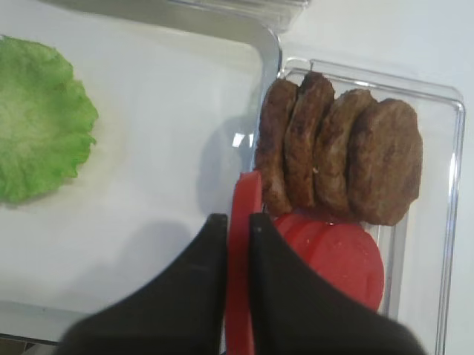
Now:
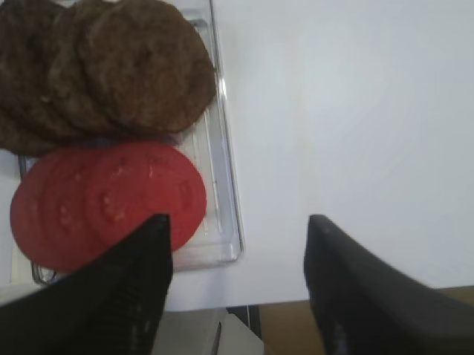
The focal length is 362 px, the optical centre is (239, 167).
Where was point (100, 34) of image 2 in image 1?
[378, 128]
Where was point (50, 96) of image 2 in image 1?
[320, 169]
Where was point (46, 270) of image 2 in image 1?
hidden
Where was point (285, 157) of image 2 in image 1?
[455, 271]
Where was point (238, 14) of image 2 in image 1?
[442, 130]
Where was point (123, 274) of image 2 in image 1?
on the gripper
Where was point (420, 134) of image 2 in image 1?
out of view
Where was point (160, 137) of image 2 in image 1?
[360, 222]
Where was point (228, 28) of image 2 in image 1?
[430, 140]
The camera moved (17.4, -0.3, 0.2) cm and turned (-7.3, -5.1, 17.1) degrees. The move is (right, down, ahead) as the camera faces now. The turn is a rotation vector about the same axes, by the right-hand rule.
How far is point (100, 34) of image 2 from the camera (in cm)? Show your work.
Match in image 1: (378, 128)
Lens distortion: small
Without the rotation = (378, 128) rotated by (7.3, 5.1, -17.1) degrees = (395, 31)
Shift in x = 395 - 100 = 295 px
Pixels from centre = 395 - 239 = 156 px
Depth = (focal length × move right - pixels from centre × move ahead) / shift = (362 × 17.4 - 156 × 0.2) / 295 = (6298.8 - 31.2) / 295 = 6267.6 / 295 = 21.2 cm
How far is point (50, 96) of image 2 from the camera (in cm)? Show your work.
Match in image 1: (320, 169)
Lens distortion: small
Without the rotation = (320, 169) rotated by (7.3, 5.1, -17.1) degrees = (345, 93)
Shift in x = 345 - 50 = 295 px
Pixels from centre = 345 - 239 = 106 px
Depth = (focal length × move right - pixels from centre × move ahead) / shift = (362 × 17.4 - 106 × 0.2) / 295 = (6298.8 - 21.2) / 295 = 6277.6 / 295 = 21.3 cm
